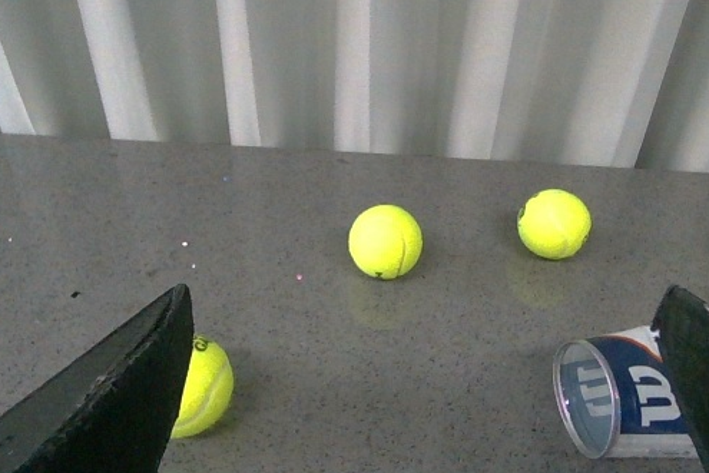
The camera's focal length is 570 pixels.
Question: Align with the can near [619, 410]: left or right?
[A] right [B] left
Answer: A

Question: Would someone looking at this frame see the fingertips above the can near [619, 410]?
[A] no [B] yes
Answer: B

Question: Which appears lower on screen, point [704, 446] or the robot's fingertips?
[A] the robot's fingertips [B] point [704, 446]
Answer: B

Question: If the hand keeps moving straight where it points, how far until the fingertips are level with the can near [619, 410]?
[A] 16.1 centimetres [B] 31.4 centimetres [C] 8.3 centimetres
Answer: A

